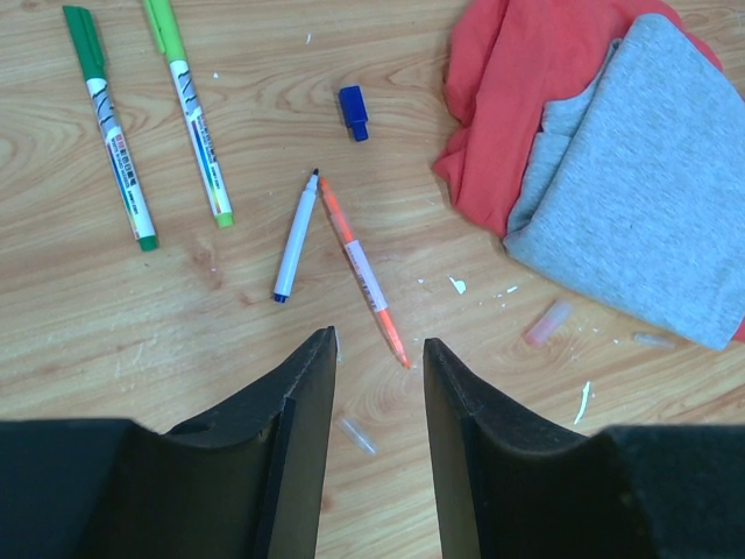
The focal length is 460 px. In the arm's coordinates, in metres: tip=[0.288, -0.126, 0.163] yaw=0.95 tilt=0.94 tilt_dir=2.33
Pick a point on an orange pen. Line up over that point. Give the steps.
Orange pen: pixel (363, 273)
Spot straight below the gripper: (322, 320)
Offset right in the image ≈ 0.025 m
Offset up in the image ≈ 0.031 m
Image right, in the arm's axes = (cos(yaw), sin(yaw)) = (cos(0.95), sin(0.95)) = (0.582, 0.813)
Image up, in the arm's axes = (-sin(yaw), cos(yaw)) = (-0.813, 0.582)
Move = offset right * image right + offset up * image up = 0.025 * (0.582, 0.813) + 0.031 * (-0.813, 0.582) = (-0.011, 0.038) m
Target = tip + move = (0.288, -0.126) + (-0.011, 0.038) = (0.277, -0.088) m
Distance to move = sqrt((-0.011)^2 + 0.038^2) = 0.040 m
Lined up before moving (within 0.02 m)? 0.040 >= 0.02, so no
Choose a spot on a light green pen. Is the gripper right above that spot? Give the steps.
Light green pen: pixel (194, 127)
Spot straight below the gripper: (322, 320)
Offset right in the image ≈ -0.080 m
Offset up in the image ≈ 0.112 m
Image right, in the arm's axes = (cos(yaw), sin(yaw)) = (cos(0.95), sin(0.95)) = (0.582, 0.813)
Image up, in the arm's axes = (-sin(yaw), cos(yaw)) = (-0.813, 0.582)
Move = offset right * image right + offset up * image up = -0.080 * (0.582, 0.813) + 0.112 * (-0.813, 0.582) = (-0.138, 0.000) m
Target = tip + move = (0.288, -0.126) + (-0.138, 0.000) = (0.150, -0.126) m
Distance to move = sqrt((-0.138)^2 + 0.000^2) = 0.138 m
Lined up (within 0.02 m)? 0.138 >= 0.02, so no
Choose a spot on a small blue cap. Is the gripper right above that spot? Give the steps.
Small blue cap: pixel (350, 96)
Spot straight below the gripper: (322, 320)
Offset right in the image ≈ 0.012 m
Offset up in the image ≈ 0.143 m
Image right, in the arm's axes = (cos(yaw), sin(yaw)) = (cos(0.95), sin(0.95)) = (0.582, 0.813)
Image up, in the arm's axes = (-sin(yaw), cos(yaw)) = (-0.813, 0.582)
Move = offset right * image right + offset up * image up = 0.012 * (0.582, 0.813) + 0.143 * (-0.813, 0.582) = (-0.109, 0.093) m
Target = tip + move = (0.288, -0.126) + (-0.109, 0.093) = (0.179, -0.033) m
Distance to move = sqrt((-0.109)^2 + 0.093^2) = 0.143 m
Lined up (within 0.02 m)? 0.143 >= 0.02, so no
